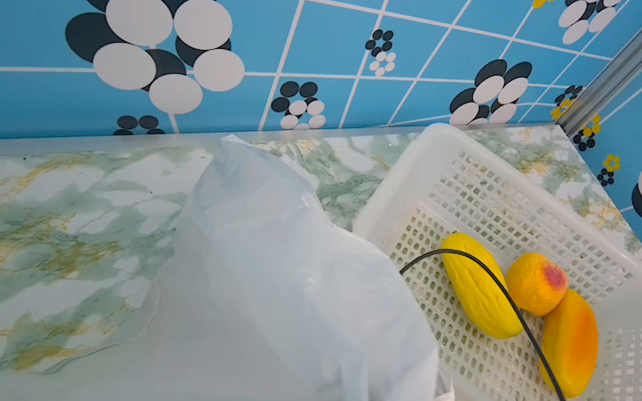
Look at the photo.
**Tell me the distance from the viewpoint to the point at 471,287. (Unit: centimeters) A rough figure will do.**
About 42 cm from the camera.

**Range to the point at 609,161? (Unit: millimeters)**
The point at 609,161 sits about 702 mm away.

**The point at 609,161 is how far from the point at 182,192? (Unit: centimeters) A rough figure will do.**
75 cm

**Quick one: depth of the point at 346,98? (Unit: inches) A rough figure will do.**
Approximately 22 in.

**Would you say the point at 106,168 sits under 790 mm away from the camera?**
yes

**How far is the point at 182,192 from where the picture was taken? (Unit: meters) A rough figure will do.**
About 0.45 m from the camera.

